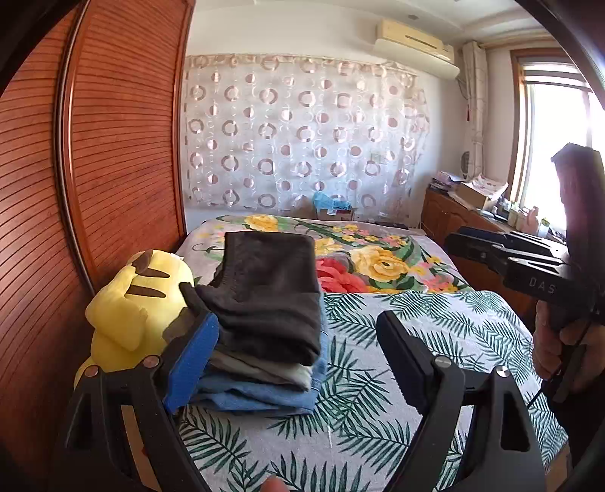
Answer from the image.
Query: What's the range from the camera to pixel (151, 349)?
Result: 372mm
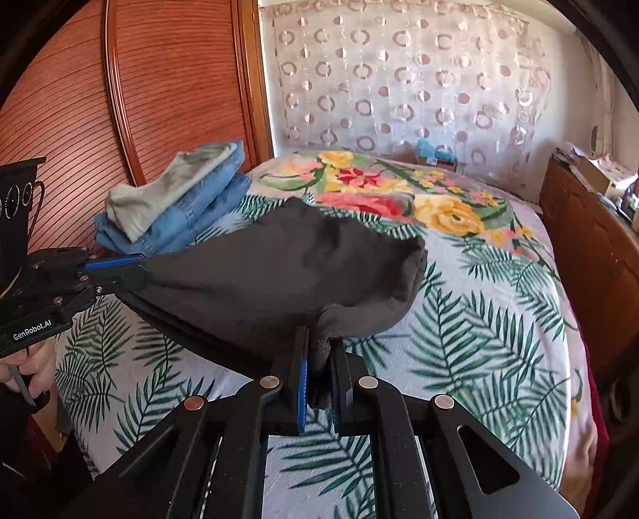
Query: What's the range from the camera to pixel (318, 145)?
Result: 2006mm
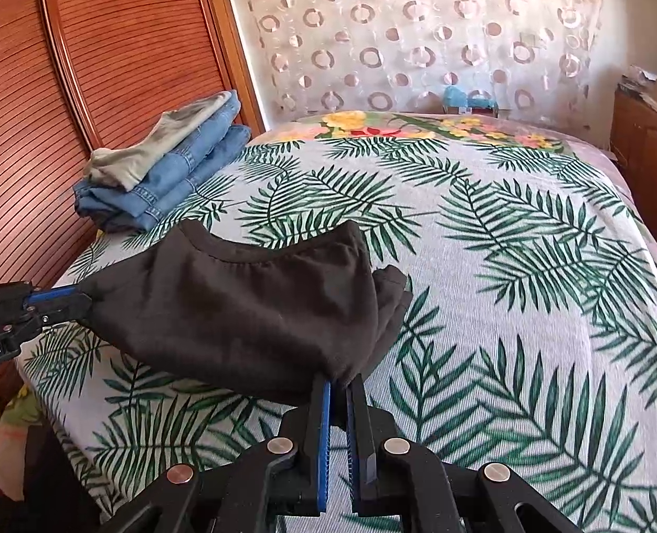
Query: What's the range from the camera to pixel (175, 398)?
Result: 191mm
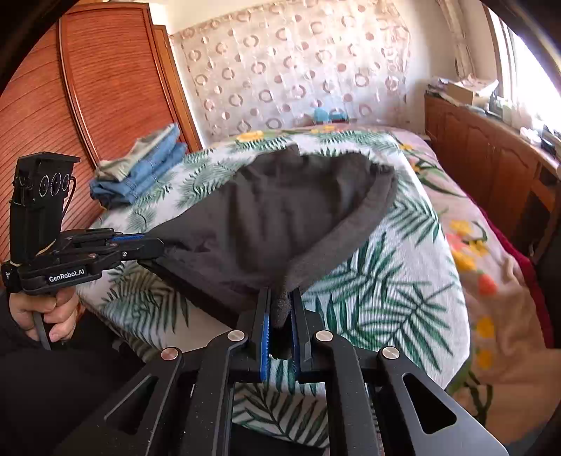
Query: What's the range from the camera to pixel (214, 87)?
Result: 1816mm
